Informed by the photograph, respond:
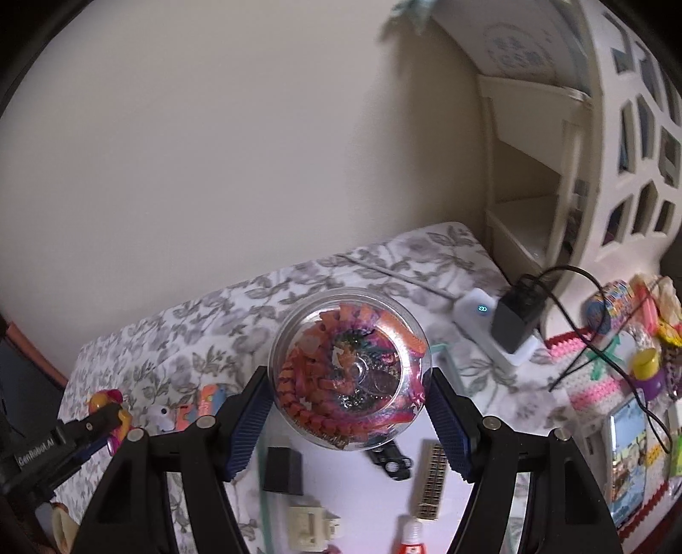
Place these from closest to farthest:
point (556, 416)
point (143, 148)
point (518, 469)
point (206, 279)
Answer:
point (518, 469) < point (556, 416) < point (143, 148) < point (206, 279)

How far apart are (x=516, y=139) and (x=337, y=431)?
1.431 feet

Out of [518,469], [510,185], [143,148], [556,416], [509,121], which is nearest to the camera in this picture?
[518,469]

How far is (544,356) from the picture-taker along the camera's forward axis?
0.250m

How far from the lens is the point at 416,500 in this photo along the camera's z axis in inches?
7.71

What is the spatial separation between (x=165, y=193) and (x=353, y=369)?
1.586 ft

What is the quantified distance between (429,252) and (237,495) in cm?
46.0

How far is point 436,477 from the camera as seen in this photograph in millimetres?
195

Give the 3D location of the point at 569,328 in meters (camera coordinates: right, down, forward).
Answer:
(0.306, 0.039, 0.260)

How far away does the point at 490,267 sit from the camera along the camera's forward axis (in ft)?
1.202

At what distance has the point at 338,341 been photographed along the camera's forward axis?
0.103m

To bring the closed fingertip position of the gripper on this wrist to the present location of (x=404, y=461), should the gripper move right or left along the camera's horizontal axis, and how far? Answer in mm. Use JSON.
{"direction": "right", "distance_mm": 53}

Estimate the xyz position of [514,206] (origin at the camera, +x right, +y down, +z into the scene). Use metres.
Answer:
(0.351, -0.194, 0.439)

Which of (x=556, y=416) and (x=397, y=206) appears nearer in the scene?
(x=556, y=416)

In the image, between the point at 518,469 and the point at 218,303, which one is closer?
the point at 518,469

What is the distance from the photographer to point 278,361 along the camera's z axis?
106 millimetres

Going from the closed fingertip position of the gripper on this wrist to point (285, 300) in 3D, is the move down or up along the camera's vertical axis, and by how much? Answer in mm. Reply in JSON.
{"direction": "up", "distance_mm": 37}

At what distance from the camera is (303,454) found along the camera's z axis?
0.259 m

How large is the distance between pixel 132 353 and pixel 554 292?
803mm

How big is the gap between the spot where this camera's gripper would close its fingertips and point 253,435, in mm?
59

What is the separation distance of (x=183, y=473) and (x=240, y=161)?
43.6 cm

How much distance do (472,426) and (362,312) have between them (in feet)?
0.201

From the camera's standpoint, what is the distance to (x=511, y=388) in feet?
0.799

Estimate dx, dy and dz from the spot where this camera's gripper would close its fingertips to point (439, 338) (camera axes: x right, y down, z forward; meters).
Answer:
(0.117, 0.011, 0.186)

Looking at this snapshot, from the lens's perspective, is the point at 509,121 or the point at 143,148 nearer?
the point at 509,121

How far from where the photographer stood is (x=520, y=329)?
207 mm

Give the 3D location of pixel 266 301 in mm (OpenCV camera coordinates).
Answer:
(-139, 3, 444)
